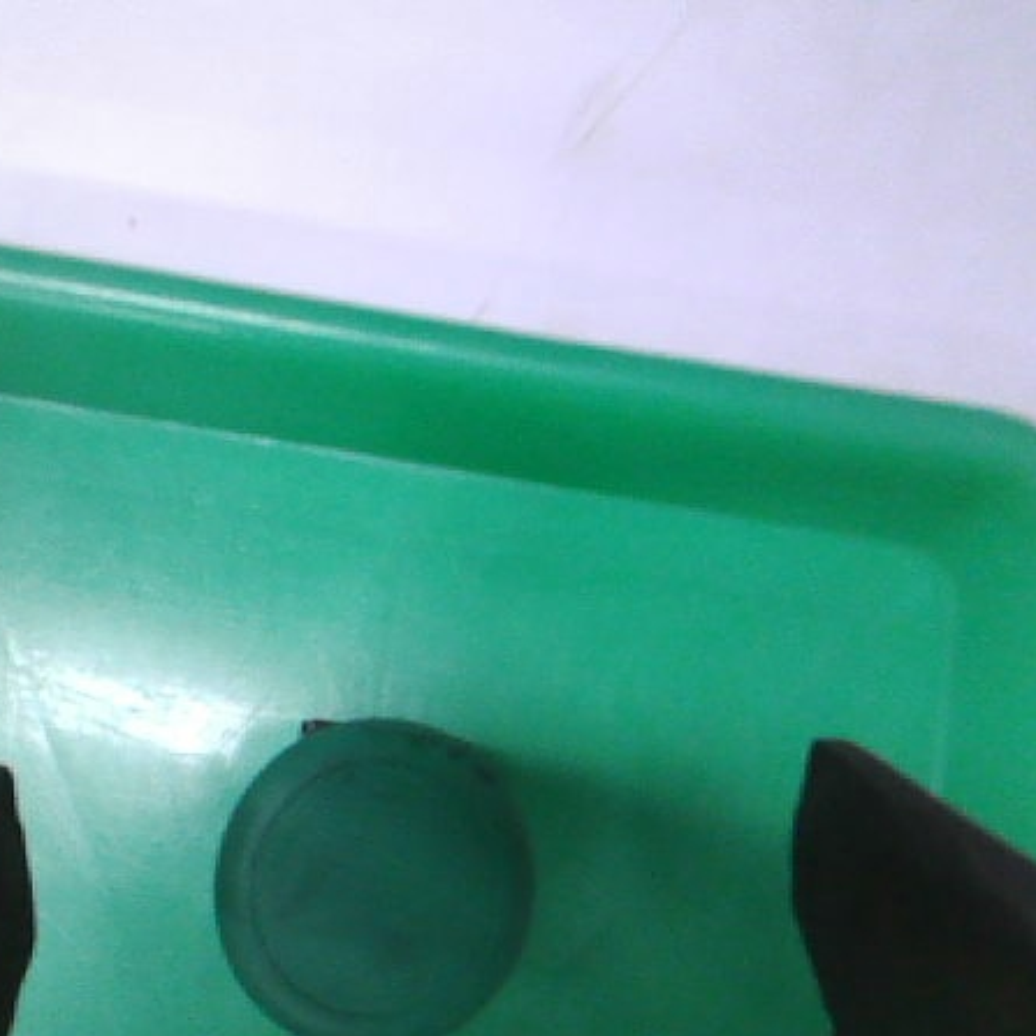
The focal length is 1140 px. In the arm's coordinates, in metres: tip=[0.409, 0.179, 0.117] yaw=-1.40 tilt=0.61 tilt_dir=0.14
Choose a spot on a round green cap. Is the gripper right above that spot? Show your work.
Round green cap: pixel (376, 886)
Going straight down, the gripper lands at: (426, 839)
Offset right in the image ≈ -0.006 m
Offset up in the image ≈ -0.005 m
Image right, in the arm's axes = (cos(yaw), sin(yaw)) = (cos(-1.40), sin(-1.40)) = (0.170, -0.985)
Image up, in the arm's axes = (-sin(yaw), cos(yaw)) = (0.985, 0.170)
Move = offset right × image right + offset up × image up = -0.006 × (0.170, -0.985) + (-0.005) × (0.985, 0.170) = (-0.006, 0.005) m
Target = tip + move = (0.409, 0.179) + (-0.006, 0.005) = (0.403, 0.184) m
Length of the move = √((-0.006)² + 0.005²) = 0.008 m
Lined up (within 0.02 m)? 0.008 < 0.02, so yes
